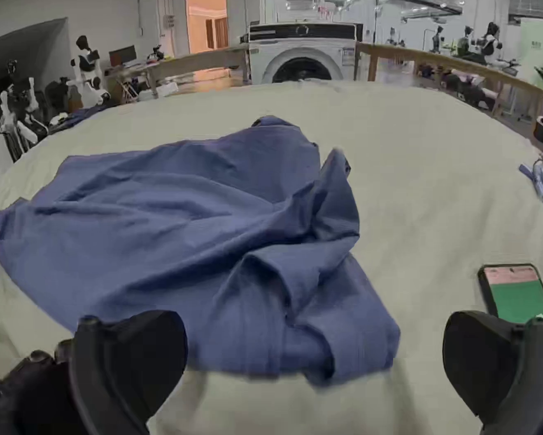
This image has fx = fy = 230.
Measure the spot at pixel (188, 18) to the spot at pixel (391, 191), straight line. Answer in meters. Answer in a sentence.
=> The direct distance between the spot at pixel (188, 18) and the spot at pixel (391, 191) works out to 7.070 m.
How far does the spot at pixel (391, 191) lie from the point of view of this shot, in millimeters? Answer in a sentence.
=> The camera is separated from the spot at pixel (391, 191) by 243 mm.
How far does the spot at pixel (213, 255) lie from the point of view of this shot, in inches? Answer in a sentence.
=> The camera is separated from the spot at pixel (213, 255) by 6.4 in.
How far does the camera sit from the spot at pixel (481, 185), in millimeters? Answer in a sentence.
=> Relative to the camera, the spot at pixel (481, 185) sits at a depth of 230 mm.
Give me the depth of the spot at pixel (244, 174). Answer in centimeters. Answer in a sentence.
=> In this image, the depth of the spot at pixel (244, 174) is roughly 24.8 cm.
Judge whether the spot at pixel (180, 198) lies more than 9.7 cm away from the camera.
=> Yes
